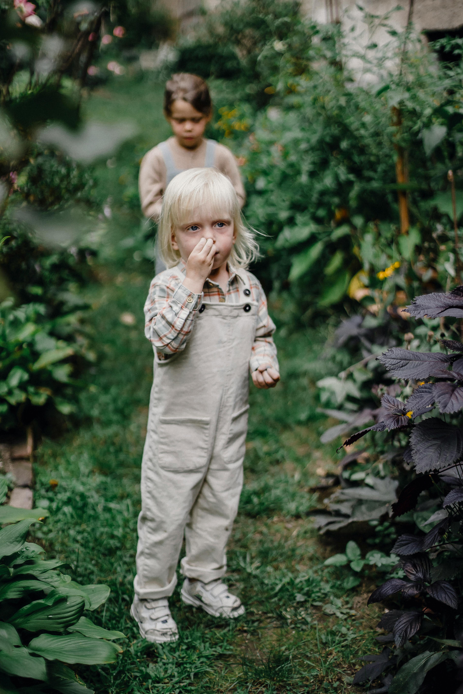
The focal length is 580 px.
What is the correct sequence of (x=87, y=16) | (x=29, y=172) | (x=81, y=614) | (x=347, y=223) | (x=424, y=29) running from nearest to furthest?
(x=87, y=16) < (x=81, y=614) < (x=29, y=172) < (x=424, y=29) < (x=347, y=223)

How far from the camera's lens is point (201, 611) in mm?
2218

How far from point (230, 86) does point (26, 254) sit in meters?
3.93

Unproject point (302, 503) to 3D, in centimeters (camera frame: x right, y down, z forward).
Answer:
(34, 75, 278)

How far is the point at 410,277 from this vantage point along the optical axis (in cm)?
306

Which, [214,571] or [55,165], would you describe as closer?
[214,571]

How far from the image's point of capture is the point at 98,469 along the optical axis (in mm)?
2972

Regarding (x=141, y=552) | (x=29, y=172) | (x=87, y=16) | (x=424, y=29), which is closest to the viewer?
(x=87, y=16)

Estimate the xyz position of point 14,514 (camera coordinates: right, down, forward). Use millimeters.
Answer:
(-718, 557, 1921)

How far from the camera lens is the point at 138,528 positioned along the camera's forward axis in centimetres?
210

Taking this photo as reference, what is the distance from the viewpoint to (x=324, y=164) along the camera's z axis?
4099 millimetres

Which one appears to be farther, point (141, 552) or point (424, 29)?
point (424, 29)

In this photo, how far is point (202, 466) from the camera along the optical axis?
196cm

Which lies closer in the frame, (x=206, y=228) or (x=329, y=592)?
(x=206, y=228)

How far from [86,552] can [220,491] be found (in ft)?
2.33

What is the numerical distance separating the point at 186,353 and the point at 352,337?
1601 millimetres

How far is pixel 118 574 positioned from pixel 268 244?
295cm

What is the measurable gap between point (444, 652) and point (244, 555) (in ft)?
3.30

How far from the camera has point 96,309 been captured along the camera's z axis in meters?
4.66

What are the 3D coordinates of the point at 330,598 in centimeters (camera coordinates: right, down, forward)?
(38, 97, 225)

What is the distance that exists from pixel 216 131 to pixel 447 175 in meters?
3.54

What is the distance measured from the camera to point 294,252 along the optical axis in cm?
446

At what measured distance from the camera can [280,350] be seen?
164 inches
